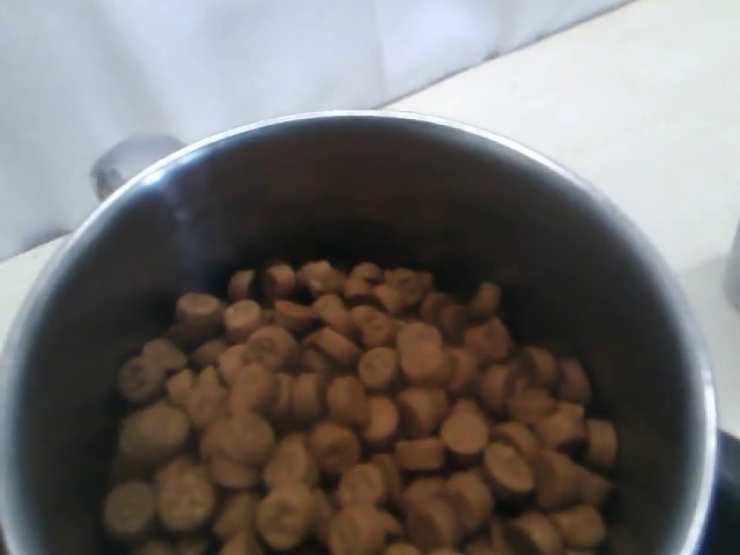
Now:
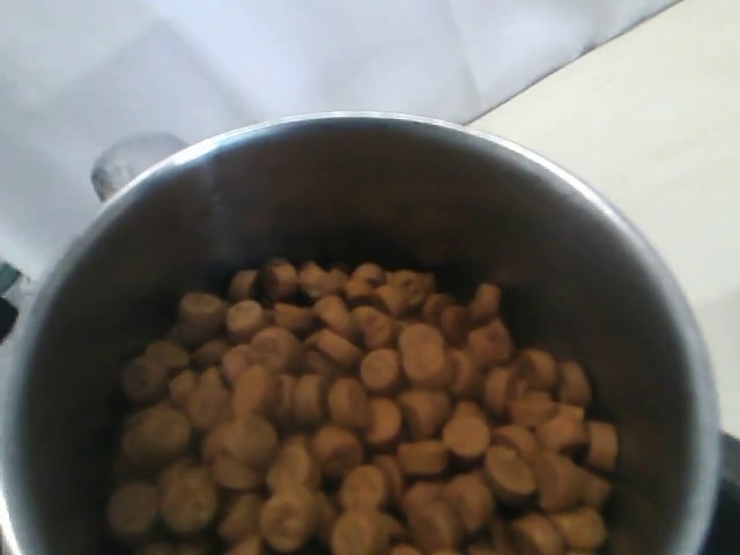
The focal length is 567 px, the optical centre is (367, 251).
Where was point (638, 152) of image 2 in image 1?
[542, 151]
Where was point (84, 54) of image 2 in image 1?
out of view
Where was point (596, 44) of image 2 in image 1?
[499, 53]
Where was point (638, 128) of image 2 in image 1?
[540, 131]
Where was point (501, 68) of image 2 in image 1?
[407, 54]
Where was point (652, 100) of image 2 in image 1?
[551, 108]
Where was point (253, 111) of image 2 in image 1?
[121, 29]
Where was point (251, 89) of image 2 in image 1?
out of view
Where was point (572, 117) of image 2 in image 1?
[474, 115]
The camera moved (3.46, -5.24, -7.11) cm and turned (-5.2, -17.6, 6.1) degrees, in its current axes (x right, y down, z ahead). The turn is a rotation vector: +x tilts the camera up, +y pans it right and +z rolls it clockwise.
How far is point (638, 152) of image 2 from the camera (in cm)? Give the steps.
Match in image 1: (542, 151)
Lens distortion: small
Without the rotation = (542, 151) rotated by (5.2, 17.6, -6.1) degrees = (750, 44)
Disparity in x = 750 - 638 = 112 px
Pixels from centre = 750 - 367 = 383 px
Depth = (focal length * move right - pixels from centre * move ahead) / disparity = (567 * 3.46 - 383 * (-7.11)) / 112 = (1961.82 - (-2723.13)) / 112 = 4684.95 / 112 = 41.8 cm
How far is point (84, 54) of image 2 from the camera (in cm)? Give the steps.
Match in image 1: out of view, so can't triangulate
Depth: about 40.1 cm
